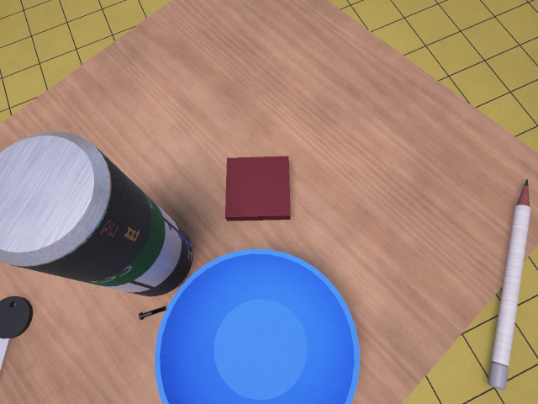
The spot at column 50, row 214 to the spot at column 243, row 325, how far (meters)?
about 0.145 m
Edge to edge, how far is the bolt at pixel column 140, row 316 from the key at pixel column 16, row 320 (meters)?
about 0.075 m
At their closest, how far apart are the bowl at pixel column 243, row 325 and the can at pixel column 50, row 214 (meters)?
about 0.011 m
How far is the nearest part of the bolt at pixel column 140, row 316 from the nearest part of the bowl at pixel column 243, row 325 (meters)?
about 0.025 m
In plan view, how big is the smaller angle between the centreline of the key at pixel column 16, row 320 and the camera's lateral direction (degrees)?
about 78 deg
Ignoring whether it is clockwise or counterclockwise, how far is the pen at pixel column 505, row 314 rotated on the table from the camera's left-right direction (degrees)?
about 71 deg
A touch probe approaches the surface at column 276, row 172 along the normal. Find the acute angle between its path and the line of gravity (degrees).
about 0 deg
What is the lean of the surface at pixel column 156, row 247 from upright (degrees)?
about 0 deg
